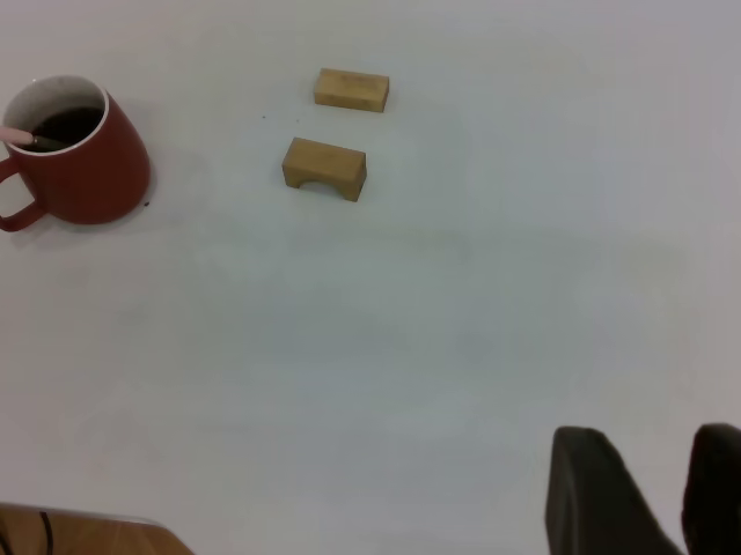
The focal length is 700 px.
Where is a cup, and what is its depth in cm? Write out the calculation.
Pixel: (87, 161)
Endpoints: (75, 76), (75, 223)
Size in pixels = 223 − 76 = 147 px
True size ≈ 11.0 cm
Depth = focal length × true size / size in pixels = 700 × 11.0 / 147 = 52.4 cm
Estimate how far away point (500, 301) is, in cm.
52.8
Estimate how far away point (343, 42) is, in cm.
66.0
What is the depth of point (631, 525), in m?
0.092
